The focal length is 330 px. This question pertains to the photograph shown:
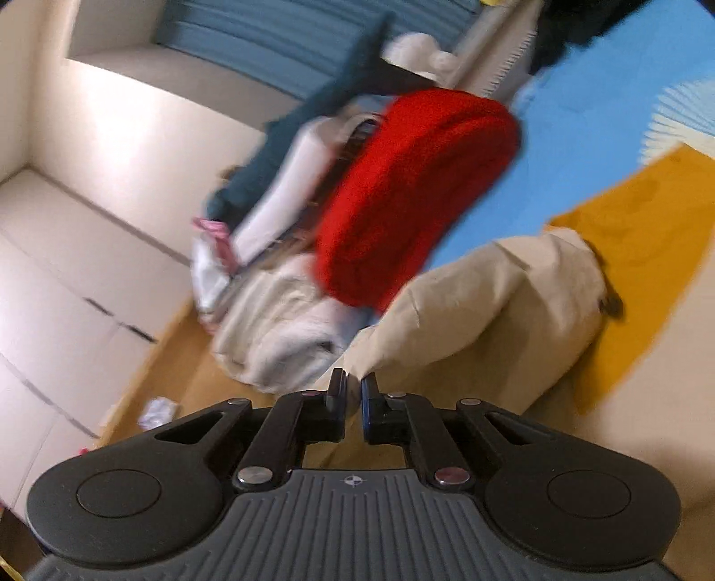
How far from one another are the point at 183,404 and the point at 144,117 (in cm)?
121.3

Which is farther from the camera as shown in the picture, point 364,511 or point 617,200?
point 617,200

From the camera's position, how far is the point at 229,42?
1.366m

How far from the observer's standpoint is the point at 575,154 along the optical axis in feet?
1.245

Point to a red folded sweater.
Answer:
[415,192]

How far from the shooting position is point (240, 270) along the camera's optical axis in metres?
0.953

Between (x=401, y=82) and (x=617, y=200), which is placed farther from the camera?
(x=401, y=82)

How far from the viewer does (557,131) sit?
1.450ft

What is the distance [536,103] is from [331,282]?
623 mm

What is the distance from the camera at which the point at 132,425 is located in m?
0.923

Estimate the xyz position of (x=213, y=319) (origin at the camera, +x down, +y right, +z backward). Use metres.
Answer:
(0.066, -0.481, -1.068)

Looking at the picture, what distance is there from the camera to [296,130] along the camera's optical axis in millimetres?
776

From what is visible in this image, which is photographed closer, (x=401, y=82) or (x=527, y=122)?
(x=527, y=122)

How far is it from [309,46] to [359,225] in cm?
139.1

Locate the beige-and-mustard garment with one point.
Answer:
(491, 304)

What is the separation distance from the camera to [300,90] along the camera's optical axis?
1545mm

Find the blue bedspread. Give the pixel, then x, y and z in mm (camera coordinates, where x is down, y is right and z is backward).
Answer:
[576,129], at (-268, 348, -391)

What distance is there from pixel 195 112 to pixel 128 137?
41.5cm

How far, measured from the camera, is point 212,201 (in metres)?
0.967

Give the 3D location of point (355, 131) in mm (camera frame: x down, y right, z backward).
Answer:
(-382, 2, -690)
